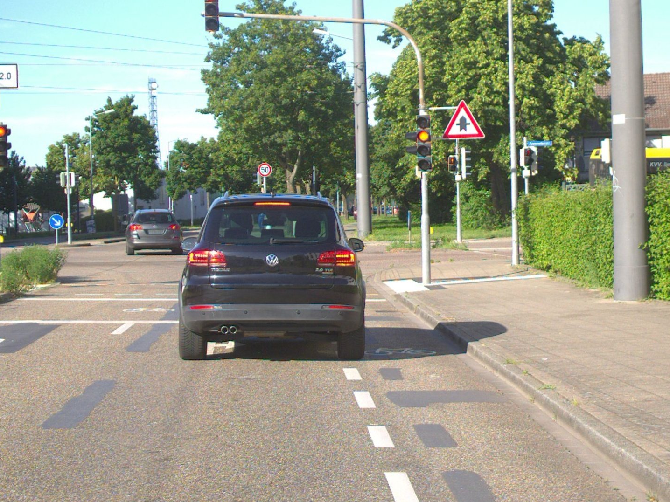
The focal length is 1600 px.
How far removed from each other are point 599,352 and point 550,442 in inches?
196

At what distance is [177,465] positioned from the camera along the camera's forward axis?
31.5ft

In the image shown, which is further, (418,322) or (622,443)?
(418,322)

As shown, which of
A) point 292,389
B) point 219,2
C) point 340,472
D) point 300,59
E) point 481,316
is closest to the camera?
point 340,472

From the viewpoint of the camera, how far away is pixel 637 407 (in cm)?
1115

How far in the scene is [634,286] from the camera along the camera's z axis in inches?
870

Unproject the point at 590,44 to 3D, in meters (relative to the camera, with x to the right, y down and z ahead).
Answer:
(9.84, -7.92, 61.34)

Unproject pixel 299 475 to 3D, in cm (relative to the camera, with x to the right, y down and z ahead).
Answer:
(-20, 127, 912)

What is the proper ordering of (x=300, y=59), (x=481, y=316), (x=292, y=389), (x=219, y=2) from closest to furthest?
(x=292, y=389) < (x=481, y=316) < (x=219, y=2) < (x=300, y=59)

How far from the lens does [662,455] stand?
910 centimetres

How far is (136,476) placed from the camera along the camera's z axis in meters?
9.11

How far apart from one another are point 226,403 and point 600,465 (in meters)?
3.67

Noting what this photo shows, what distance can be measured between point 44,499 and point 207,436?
2369mm

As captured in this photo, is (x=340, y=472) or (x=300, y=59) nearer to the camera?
(x=340, y=472)

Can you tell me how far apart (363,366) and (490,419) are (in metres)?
4.01

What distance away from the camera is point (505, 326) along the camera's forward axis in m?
19.0

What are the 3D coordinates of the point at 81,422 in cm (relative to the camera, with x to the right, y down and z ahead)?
(-178, 119, 1124)

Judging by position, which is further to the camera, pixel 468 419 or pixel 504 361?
pixel 504 361

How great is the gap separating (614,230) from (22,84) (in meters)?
12.0

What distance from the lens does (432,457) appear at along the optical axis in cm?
975

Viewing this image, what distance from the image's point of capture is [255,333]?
1546cm

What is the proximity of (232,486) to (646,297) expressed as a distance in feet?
46.3

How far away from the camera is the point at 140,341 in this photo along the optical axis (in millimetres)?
18222
